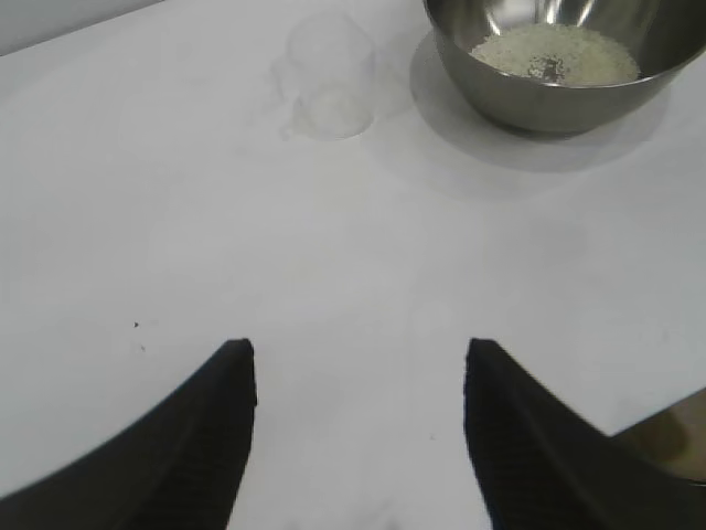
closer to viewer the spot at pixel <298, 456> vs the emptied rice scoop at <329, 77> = The spot at pixel <298, 456>
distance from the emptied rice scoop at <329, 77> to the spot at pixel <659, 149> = 260 mm
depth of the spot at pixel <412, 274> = 400 mm
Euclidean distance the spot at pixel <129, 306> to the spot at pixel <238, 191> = 118 mm
